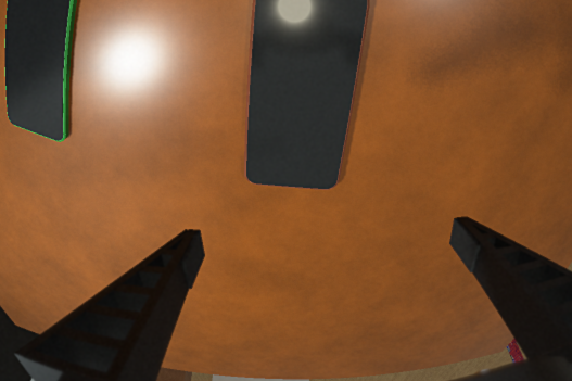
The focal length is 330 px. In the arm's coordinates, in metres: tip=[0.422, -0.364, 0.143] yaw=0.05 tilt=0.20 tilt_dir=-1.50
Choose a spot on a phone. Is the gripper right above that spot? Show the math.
Phone: at (302, 80)
Where the gripper would land: (311, 107)
Offset right in the image ≈ -0.006 m
Offset up in the image ≈ 0.018 m
Image right, in the arm's axes = (cos(yaw), sin(yaw)) = (cos(0.05), sin(0.05)) = (0.999, 0.050)
Image up, in the arm's axes = (-sin(yaw), cos(yaw)) = (-0.050, 0.999)
Move = offset right × image right + offset up × image up = -0.006 × (0.999, 0.050) + 0.018 × (-0.050, 0.999) = (-0.007, 0.018) m
Goal = tip + move = (0.422, -0.364) + (-0.007, 0.018) = (0.415, -0.346) m
Length of the move = √((-0.007)² + 0.018²) = 0.019 m
Lined up (within 0.02 m)? 0.019 < 0.02, so yes
